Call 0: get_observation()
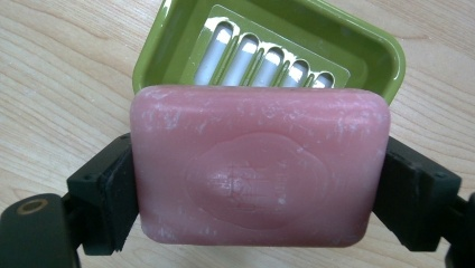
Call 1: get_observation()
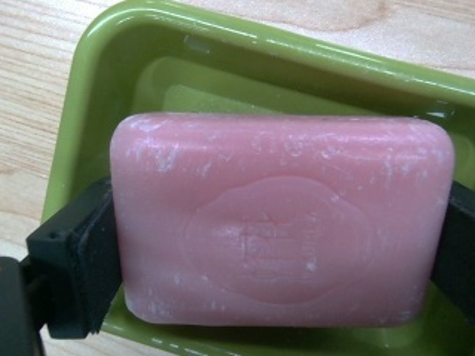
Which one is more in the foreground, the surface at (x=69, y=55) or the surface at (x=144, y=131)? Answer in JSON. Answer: {"result": "surface at (x=144, y=131)"}
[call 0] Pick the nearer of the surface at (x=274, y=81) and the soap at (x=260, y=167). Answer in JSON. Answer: {"result": "soap at (x=260, y=167)"}
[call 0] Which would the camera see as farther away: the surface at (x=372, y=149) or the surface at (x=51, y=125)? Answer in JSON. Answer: {"result": "surface at (x=51, y=125)"}
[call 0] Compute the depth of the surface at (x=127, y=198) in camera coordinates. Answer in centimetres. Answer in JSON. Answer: {"result_cm": 7.0}
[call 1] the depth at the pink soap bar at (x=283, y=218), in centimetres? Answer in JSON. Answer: {"result_cm": 6.7}
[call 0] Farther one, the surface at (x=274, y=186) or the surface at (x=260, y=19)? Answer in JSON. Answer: {"result": "surface at (x=260, y=19)"}
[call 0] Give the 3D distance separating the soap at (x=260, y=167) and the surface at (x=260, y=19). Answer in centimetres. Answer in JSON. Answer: {"result_cm": 10.7}
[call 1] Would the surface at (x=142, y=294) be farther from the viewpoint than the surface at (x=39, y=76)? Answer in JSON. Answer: {"result": false}
